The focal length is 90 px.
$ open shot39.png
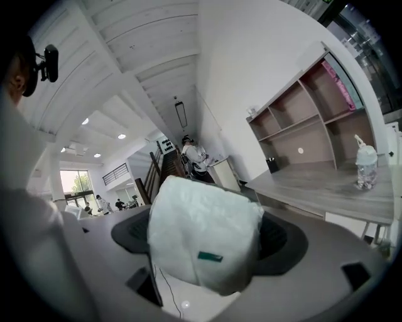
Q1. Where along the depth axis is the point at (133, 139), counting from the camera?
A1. Roughly 6.70 meters.

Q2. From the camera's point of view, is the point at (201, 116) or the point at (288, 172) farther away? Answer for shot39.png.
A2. The point at (201, 116).

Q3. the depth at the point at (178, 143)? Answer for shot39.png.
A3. Roughly 5.35 meters.

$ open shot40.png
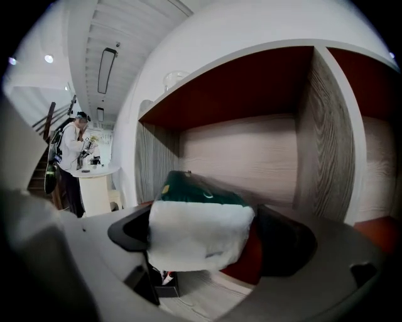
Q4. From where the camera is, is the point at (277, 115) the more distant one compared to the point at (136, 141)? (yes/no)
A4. No.

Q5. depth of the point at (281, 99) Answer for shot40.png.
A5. Roughly 0.10 meters.

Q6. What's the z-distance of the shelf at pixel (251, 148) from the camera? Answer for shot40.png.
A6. Roughly 0.17 meters.

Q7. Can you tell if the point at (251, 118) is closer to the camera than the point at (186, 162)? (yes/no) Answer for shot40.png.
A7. Yes.

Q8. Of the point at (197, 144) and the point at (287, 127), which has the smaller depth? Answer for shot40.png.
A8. The point at (287, 127).

